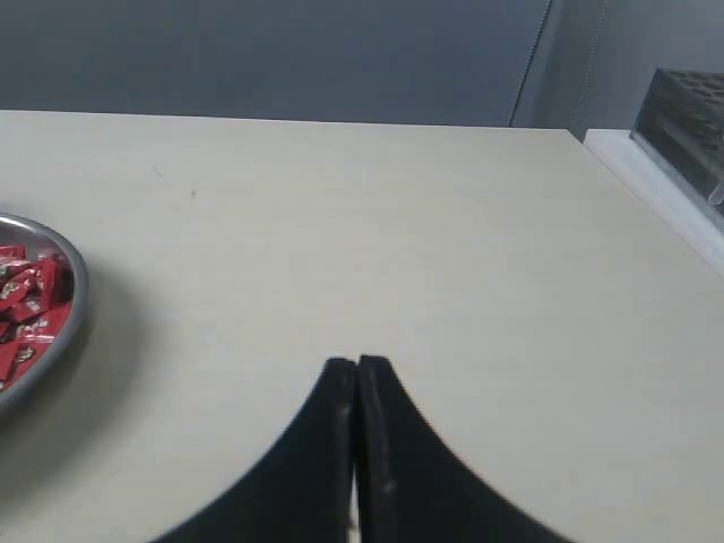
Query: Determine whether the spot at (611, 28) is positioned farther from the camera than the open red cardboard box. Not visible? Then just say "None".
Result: None
Query: which one closer to camera, the spot at (468, 134) or the spot at (686, 407)? Tell me briefly.
Result: The spot at (686, 407) is nearer the lens.
Query: Estimate depth: the dark box. Tell me briefly. Not visible? Then just say "None".
Result: Somewhere near 23in.
